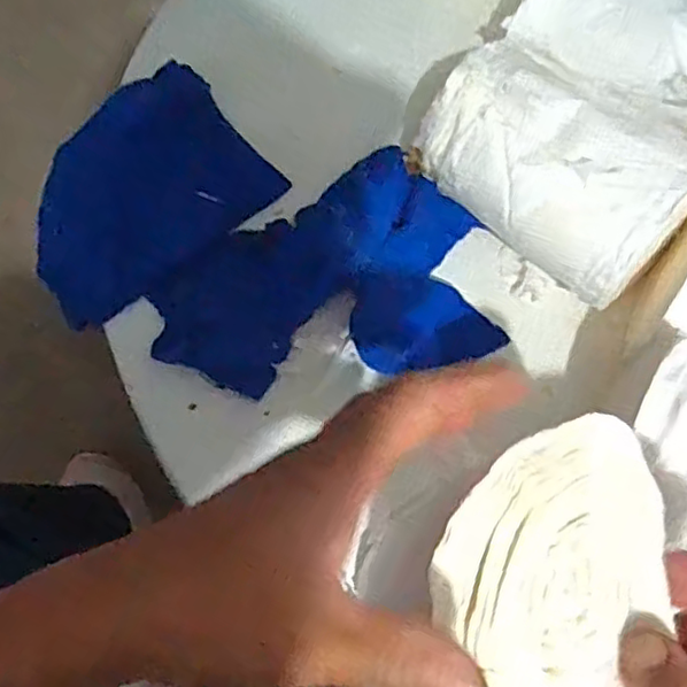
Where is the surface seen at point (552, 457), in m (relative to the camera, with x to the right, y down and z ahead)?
(0.078, 0.043, 0.271)

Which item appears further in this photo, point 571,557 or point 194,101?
point 194,101

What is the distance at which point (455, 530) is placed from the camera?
259 mm

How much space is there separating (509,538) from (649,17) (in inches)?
15.16

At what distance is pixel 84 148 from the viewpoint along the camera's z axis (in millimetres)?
488

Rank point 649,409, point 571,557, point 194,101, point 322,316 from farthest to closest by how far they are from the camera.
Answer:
point 194,101 > point 322,316 > point 649,409 > point 571,557

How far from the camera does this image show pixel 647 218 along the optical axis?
16.03 inches

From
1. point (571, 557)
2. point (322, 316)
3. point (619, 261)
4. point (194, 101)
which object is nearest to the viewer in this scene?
point (571, 557)

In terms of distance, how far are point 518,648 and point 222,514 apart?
0.363ft

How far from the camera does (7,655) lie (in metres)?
0.210

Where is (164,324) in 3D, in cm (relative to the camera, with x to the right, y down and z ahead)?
(-11.2, -1.2, 45.2)

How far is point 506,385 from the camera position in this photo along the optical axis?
251 millimetres

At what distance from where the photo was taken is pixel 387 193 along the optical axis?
0.487m

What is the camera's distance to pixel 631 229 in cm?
40.8

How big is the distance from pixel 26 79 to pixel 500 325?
964mm

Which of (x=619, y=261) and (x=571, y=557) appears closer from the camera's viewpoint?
(x=571, y=557)

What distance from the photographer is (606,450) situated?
0.892 feet

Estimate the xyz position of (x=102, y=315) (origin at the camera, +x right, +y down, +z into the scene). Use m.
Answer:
(-0.155, -0.018, 0.465)

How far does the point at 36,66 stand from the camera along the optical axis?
3.672 feet

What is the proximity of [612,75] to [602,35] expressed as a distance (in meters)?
0.028

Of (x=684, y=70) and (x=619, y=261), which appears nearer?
(x=619, y=261)

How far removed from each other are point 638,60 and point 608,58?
0.063ft

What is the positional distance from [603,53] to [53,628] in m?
0.473
